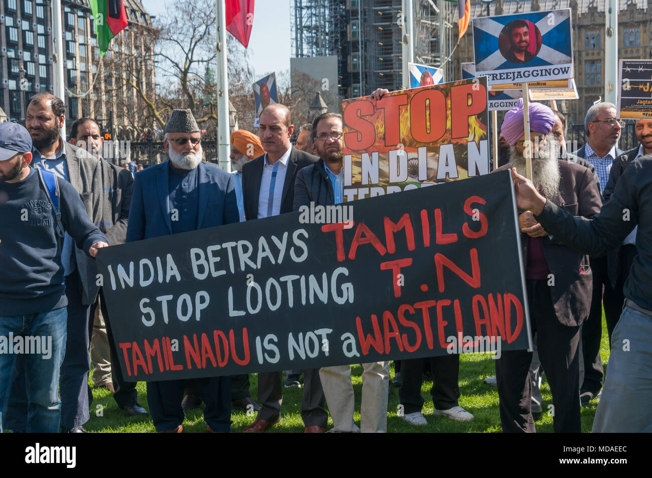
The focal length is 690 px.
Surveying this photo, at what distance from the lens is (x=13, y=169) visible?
13.6 feet

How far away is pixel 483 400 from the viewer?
602 cm

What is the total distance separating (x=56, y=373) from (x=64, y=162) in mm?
1821

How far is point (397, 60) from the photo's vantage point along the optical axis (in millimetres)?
65250

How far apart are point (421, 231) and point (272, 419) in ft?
7.50

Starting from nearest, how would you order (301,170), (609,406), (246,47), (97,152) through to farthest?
(609,406) < (301,170) < (97,152) < (246,47)

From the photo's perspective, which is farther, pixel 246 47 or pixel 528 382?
pixel 246 47

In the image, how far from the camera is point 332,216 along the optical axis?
4133 millimetres

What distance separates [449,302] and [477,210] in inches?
20.5

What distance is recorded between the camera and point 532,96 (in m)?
4.64

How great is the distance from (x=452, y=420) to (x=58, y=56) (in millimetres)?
11762

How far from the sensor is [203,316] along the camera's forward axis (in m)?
4.29

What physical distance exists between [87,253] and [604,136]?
4710 mm

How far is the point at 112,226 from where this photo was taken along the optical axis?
5691mm

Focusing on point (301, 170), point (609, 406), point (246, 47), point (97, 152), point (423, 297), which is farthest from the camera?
point (246, 47)

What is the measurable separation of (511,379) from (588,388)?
2009mm

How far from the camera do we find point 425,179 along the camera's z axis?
4570 millimetres

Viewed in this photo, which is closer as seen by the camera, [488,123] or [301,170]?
[488,123]

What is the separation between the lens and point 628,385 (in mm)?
3207

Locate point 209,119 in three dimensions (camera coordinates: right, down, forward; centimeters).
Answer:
(-551, -566, 3291)

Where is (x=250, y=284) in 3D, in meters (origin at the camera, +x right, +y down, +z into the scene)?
(-0.46, 0.28, 4.21)

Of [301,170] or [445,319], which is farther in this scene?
[301,170]

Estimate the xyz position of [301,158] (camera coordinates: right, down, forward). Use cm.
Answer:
(-20, -65, 562)
